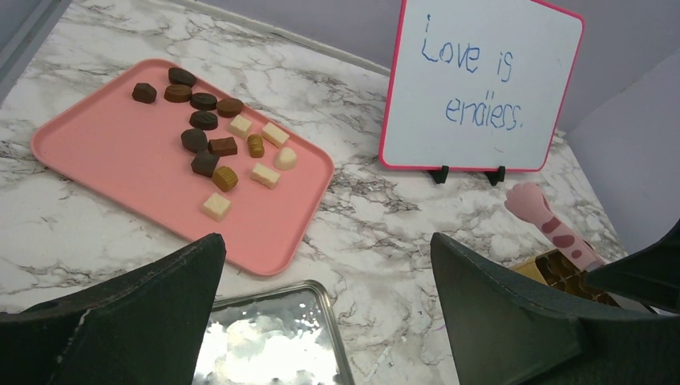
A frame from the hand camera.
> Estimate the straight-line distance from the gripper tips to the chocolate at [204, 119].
0.38 m
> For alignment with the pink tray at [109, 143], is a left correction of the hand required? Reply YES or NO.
YES
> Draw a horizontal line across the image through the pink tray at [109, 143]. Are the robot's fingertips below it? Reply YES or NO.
YES
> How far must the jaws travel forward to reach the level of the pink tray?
0.23 m
